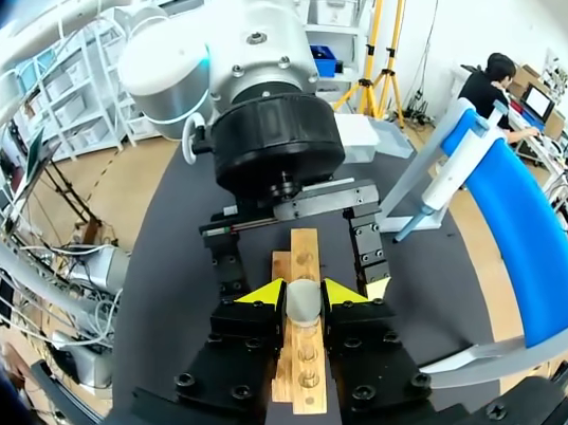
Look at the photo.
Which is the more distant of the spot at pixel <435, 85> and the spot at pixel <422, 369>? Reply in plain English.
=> It would be the spot at pixel <435, 85>.
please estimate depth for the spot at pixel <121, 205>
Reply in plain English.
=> Its depth is about 150.9 centimeters.
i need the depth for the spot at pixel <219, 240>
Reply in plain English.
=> Around 15.8 centimeters.
